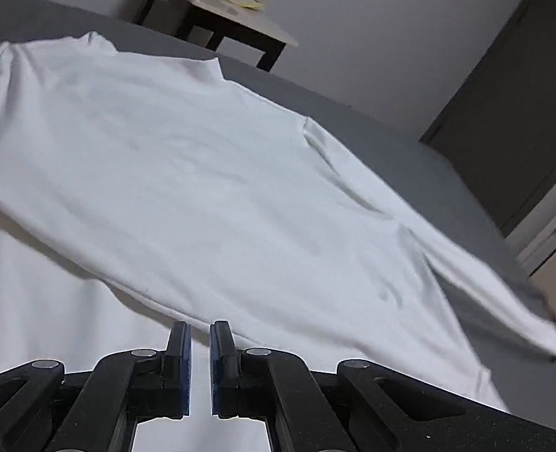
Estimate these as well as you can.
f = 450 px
Operator: Can you tell how far the point at (x=441, y=422) is from the camera?
Robot: around 71 mm
Operator: distance from camera to the point at (x=420, y=76)?
Robot: around 2423 mm
Operator: How much distance lies between the point at (x=441, y=422) and the point at (x=414, y=91), point to point?
Robot: around 2678 mm
Operator: At what distance from the camera does the point at (x=105, y=331) appear?
Robot: around 202 mm
Operator: camera to the point at (x=414, y=91) distance pls
Robot: around 2500 mm
Operator: Do you think the point at (x=10, y=116) or the point at (x=118, y=85) is closer to the camera?
Robot: the point at (x=10, y=116)
Operator: How far is the point at (x=118, y=85) located from the point at (x=105, y=331)?
Robot: around 257 mm
